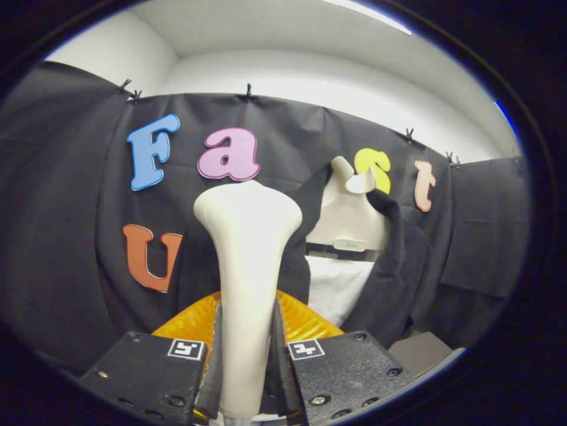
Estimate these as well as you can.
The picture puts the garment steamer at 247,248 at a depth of 4.6 inches.
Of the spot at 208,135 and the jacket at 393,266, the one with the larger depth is the spot at 208,135.
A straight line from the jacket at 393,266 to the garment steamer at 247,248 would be 8.1 inches long.
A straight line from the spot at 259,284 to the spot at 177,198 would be 25.3 inches long.
